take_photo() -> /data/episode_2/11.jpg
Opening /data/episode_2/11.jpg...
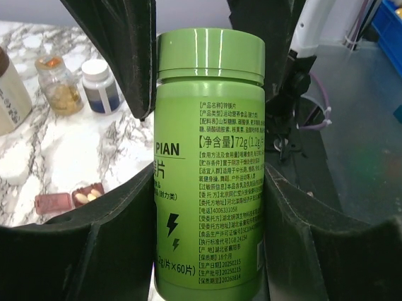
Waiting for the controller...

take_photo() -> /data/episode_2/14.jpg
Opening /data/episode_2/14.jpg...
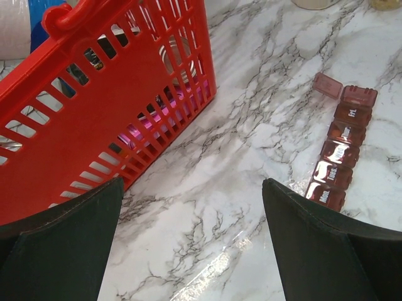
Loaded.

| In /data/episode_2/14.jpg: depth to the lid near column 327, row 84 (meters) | 0.32 |
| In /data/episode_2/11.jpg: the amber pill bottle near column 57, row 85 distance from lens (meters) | 0.43 |
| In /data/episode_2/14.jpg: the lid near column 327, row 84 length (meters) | 0.04 |
